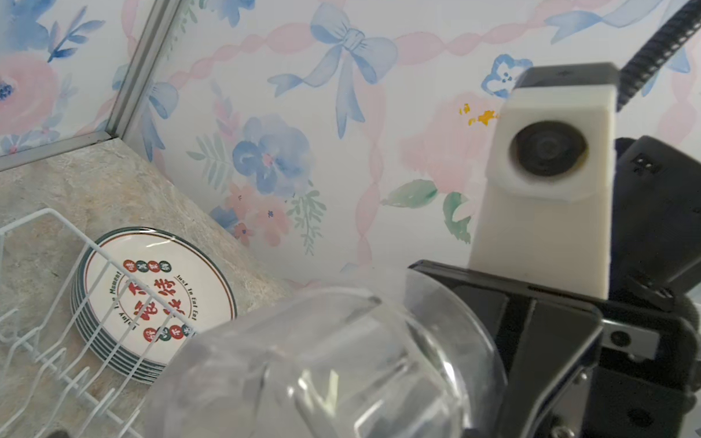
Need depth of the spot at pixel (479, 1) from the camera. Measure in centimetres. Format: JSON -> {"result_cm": 59.3}
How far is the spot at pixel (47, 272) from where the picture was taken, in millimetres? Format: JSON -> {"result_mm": 388}
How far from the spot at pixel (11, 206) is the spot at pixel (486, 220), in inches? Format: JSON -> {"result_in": 20.8}
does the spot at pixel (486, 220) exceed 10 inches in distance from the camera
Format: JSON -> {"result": false}
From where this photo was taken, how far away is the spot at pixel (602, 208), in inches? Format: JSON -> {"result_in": 6.1}
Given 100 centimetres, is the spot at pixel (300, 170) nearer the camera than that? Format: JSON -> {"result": true}
